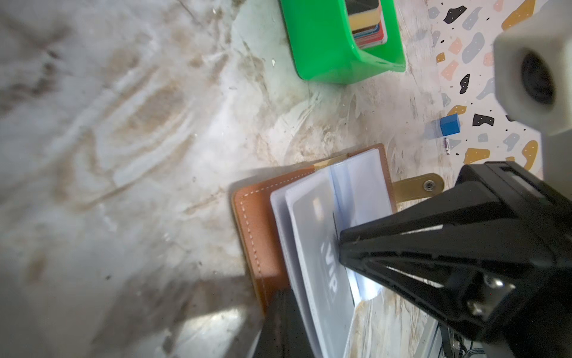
[request] Quick one: depth of the small green tray at (322, 46)? Use centimetres. Round it. Digits only.
[reply] 11
[request] Which is the far one, the tan leather card holder at (257, 223) or the point at (324, 78)?
[reply] point at (324, 78)
[request] Report the depth value at the point at (430, 304). Use centimetres. Round it. Digits only.
[reply] 11
[request] Give me the depth of the point at (463, 262). Use centimetres. Round it. Digits only.
[reply] 9
[request] The point at (154, 256) or the point at (375, 93): which one is nearer the camera?
[reply] point at (154, 256)
[request] At what distance from the camera does the point at (105, 75) appear? Use centimetres. Round it. Digits only.
[reply] 7
